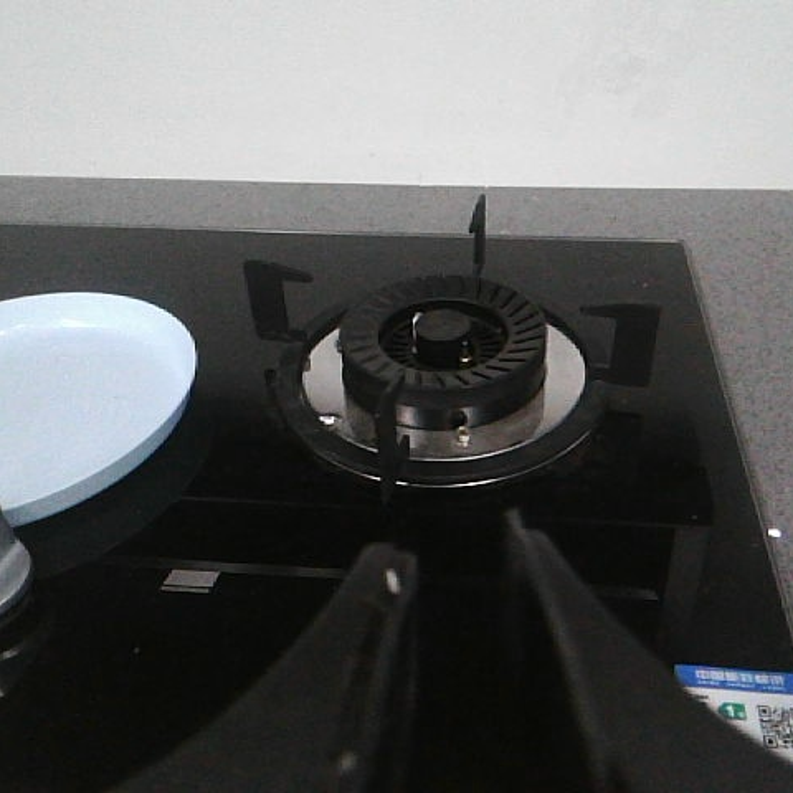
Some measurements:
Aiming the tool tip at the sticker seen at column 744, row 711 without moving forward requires 10.1 centimeters to the right and 13.7 centimeters down.
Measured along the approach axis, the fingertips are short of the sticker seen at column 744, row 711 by 12.9 centimeters.
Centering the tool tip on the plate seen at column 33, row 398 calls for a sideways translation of 22.0 centimeters to the left.
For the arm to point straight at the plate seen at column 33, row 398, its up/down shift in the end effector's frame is 9.2 centimeters down.
